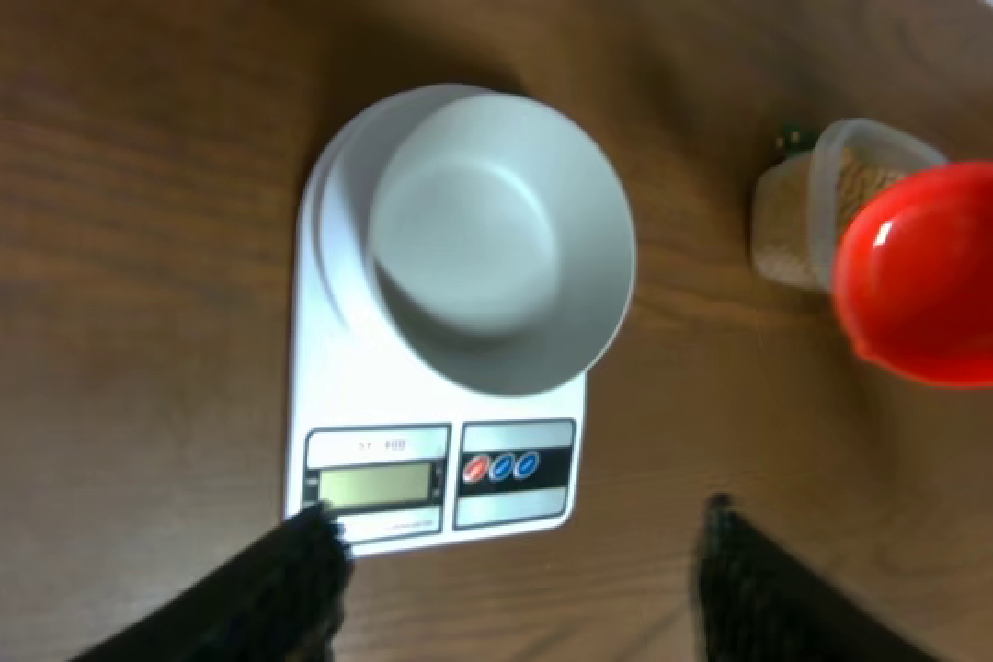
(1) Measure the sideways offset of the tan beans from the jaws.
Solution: Right by 9.0in.
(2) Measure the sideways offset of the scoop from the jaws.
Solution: Right by 5.4in.
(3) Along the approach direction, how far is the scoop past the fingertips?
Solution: Roughly 4.0in.
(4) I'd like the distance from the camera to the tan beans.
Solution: Roughly 16.0in.
